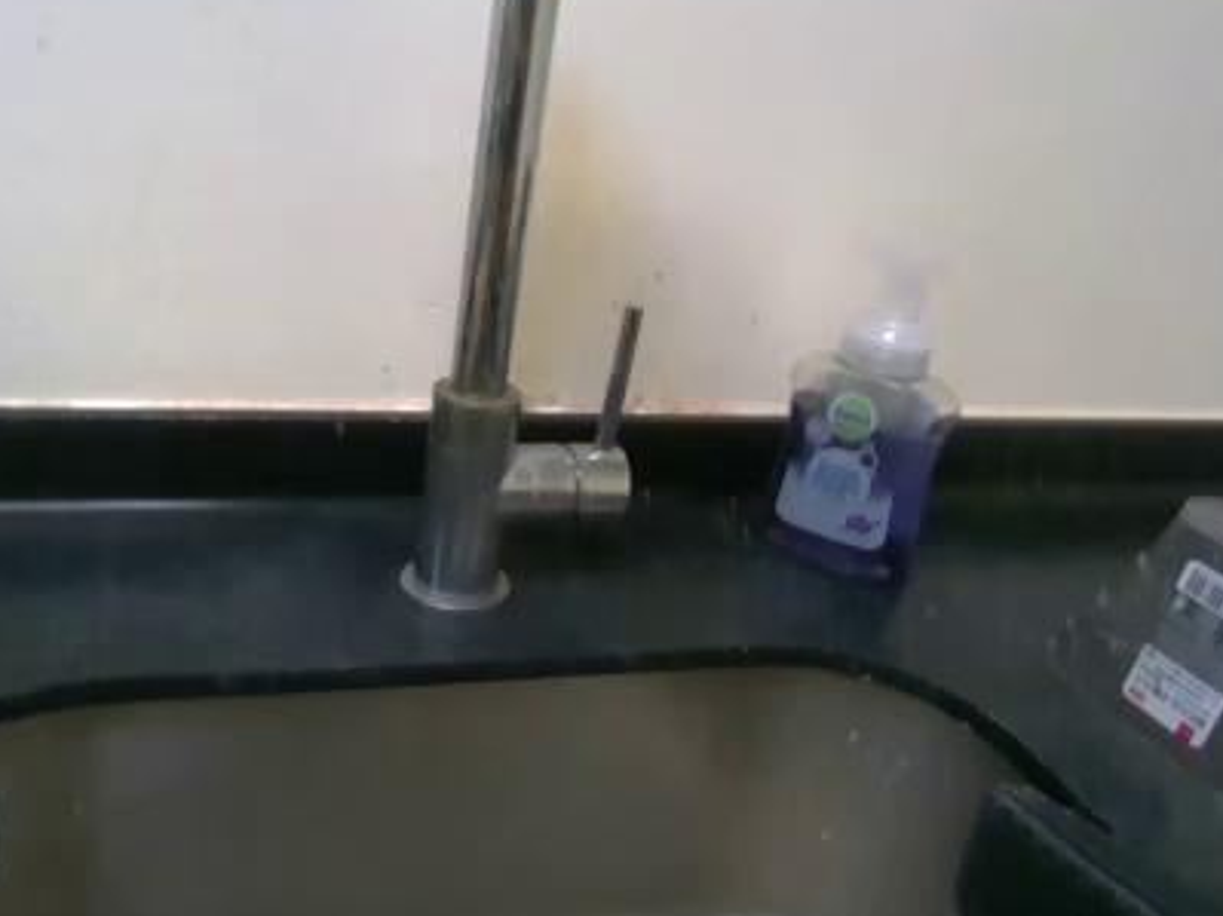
Operator: When pixel columns are numbered from the right, which object has the smaller column index, the faucet or the soap bottle at column 878, row 412?
Robot: the soap bottle
Operator: If the two objects switched spots, which would shift left in the camera's view, the faucet or the soap bottle at column 878, row 412?
Robot: the soap bottle
